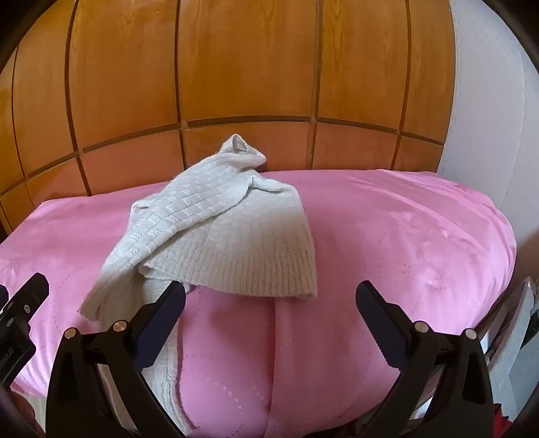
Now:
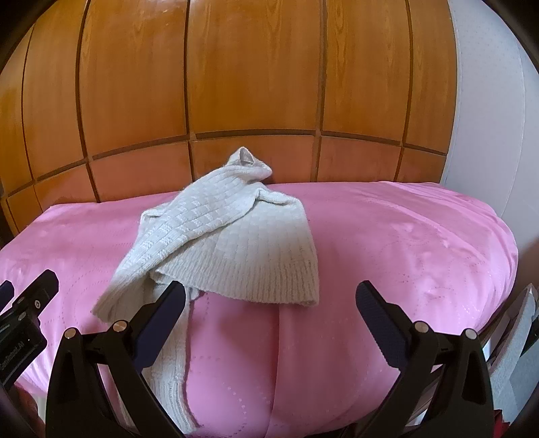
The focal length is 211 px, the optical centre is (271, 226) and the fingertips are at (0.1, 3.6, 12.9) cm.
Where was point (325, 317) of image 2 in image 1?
[324, 311]
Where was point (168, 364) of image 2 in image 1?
[160, 364]
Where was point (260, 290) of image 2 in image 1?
[255, 283]
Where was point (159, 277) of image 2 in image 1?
[148, 271]
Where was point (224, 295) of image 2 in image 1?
[216, 289]
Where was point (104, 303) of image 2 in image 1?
[90, 301]
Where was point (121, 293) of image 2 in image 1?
[108, 290]
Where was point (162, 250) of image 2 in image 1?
[150, 242]
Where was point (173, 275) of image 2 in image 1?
[163, 268]
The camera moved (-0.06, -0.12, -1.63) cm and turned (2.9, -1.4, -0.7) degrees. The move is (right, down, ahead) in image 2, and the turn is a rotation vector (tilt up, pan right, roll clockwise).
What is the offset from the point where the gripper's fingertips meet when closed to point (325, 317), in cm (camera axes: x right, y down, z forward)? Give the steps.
Match in image 1: (324, 311)
Lens distortion: small
Without the rotation = (324, 311) rotated by (-2.9, 1.4, 0.7) degrees = (330, 325)
Shift in y = 325 − 317 = 8 px, too small to triangulate
Depth ≈ 23.4 cm
Right of the camera ≈ 6.6 cm
Down from the camera ≈ 11.1 cm
Offset = (right, down, depth) − fingertips = (6.6, 11.1, 23.4) − (0.1, 3.6, 12.9) = (6.5, 7.5, 10.5) cm
If I closed now, would that point be between the fingertips? no
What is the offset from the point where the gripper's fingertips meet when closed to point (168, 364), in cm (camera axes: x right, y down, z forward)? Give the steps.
Match in image 1: (160, 364)
Lens distortion: too large to triangulate
Depth ≈ 16.3 cm
Right of the camera ≈ -10.5 cm
Down from the camera ≈ 14.1 cm
Offset = (right, down, depth) − fingertips = (-10.5, 14.1, 16.3) − (0.1, 3.6, 12.9) = (-10.6, 10.5, 3.4) cm
If I closed now, would that point be between the fingertips? no
